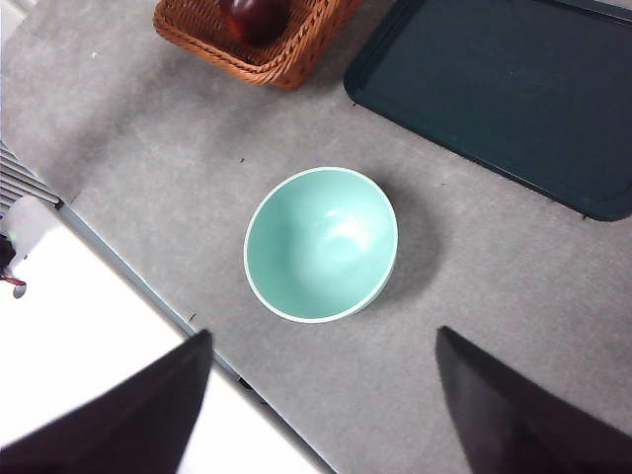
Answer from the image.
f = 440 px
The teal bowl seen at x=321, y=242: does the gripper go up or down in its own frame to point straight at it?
down
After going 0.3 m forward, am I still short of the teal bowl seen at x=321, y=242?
no
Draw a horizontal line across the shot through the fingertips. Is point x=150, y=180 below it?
no
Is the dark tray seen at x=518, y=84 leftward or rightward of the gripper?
right
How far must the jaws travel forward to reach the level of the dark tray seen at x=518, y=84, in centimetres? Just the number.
28.0
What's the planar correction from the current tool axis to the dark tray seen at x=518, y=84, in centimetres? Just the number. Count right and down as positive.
[15.8, -5.5]
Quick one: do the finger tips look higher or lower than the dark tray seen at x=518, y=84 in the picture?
lower
